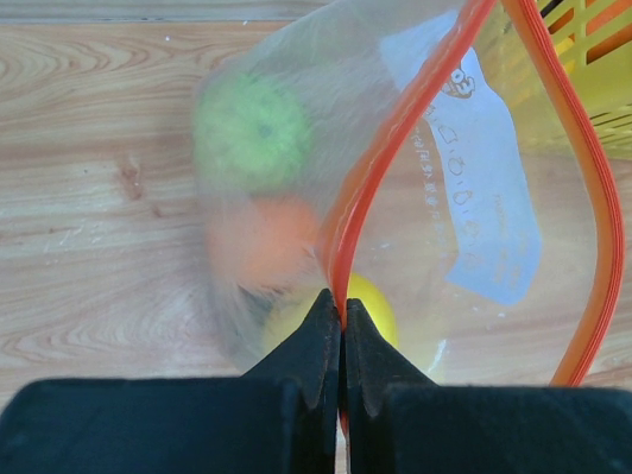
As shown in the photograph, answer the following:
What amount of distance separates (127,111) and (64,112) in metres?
0.04

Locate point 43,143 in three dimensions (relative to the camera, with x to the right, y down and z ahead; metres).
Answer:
(-0.206, -0.071, 0.363)

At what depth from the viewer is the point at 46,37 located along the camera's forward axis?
368 millimetres

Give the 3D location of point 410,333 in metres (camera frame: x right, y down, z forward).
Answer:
(0.081, 0.083, 0.393)

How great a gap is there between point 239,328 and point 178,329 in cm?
5.0

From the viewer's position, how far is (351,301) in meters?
0.14

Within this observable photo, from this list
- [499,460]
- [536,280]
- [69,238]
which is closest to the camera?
[499,460]

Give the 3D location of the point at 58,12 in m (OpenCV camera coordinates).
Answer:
(-0.190, -0.166, 0.356)

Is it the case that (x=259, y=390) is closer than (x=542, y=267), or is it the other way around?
(x=259, y=390)

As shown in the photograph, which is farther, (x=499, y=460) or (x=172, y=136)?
(x=172, y=136)

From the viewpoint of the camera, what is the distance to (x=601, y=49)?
229 mm

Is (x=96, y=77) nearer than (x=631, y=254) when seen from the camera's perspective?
Yes

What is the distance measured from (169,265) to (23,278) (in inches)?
4.11

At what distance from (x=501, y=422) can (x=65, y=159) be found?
39.6cm

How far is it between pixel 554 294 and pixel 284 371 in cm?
40.2

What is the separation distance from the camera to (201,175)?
0.36 metres

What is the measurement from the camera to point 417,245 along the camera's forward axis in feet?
1.31

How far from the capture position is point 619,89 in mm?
216

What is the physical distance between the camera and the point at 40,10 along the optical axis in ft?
1.16

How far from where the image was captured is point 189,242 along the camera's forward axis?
0.37 meters

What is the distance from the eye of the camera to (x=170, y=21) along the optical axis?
15.05 inches

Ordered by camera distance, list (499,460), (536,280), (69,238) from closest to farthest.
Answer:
(499,460) < (69,238) < (536,280)

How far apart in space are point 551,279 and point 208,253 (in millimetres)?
308
